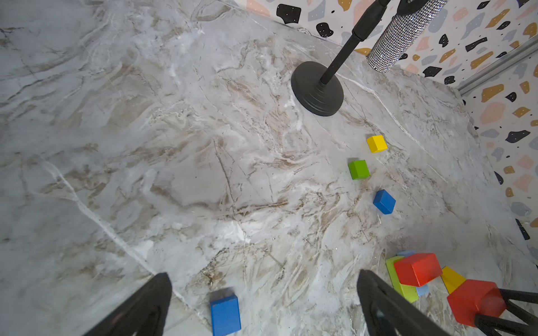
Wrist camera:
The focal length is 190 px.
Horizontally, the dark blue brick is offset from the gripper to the left.
